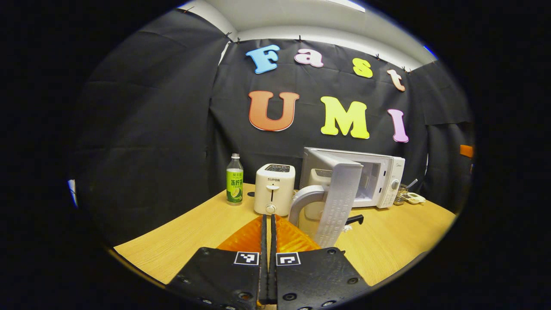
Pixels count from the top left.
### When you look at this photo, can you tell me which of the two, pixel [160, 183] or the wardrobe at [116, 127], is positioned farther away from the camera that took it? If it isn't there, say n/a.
n/a

